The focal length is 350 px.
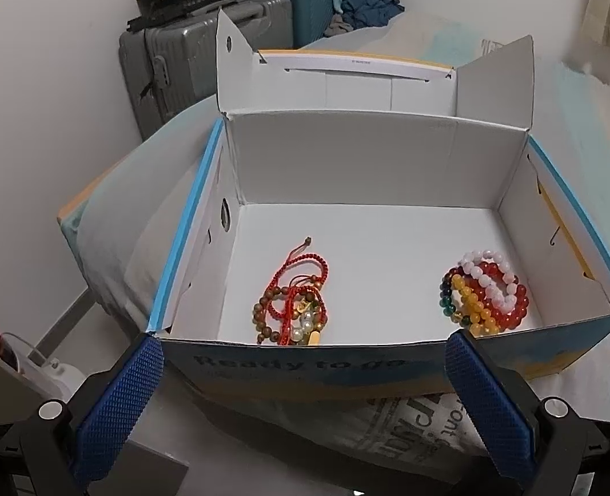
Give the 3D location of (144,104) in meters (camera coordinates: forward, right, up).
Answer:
(0.790, -0.416, 0.371)

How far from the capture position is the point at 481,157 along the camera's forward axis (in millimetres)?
349

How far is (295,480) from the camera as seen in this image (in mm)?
665

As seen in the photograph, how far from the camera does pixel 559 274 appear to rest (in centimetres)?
27.6

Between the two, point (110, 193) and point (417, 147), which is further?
point (110, 193)

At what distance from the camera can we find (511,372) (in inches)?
3.13

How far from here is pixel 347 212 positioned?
39.9cm

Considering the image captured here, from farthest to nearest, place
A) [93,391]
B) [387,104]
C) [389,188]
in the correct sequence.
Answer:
[387,104] > [389,188] > [93,391]

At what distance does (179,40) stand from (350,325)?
25.67 inches

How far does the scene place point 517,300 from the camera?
0.312m

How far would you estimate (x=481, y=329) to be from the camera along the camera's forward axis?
286 millimetres

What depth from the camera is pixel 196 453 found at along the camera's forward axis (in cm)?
69.9

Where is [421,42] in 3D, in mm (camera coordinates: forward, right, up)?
(921, 367, 641)

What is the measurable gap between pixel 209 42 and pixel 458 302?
2.329 ft

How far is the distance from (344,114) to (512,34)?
119.5 centimetres

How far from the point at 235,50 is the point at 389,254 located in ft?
0.983

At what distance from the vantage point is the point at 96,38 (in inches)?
25.08

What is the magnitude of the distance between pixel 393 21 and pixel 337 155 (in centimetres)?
99.6

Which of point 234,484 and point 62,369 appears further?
point 62,369

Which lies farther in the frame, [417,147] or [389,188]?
[389,188]

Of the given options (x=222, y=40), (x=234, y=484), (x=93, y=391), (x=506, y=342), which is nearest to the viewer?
(x=93, y=391)

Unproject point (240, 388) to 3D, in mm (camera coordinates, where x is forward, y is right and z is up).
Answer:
(234, -45, -100)

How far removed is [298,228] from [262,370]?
20.6 cm
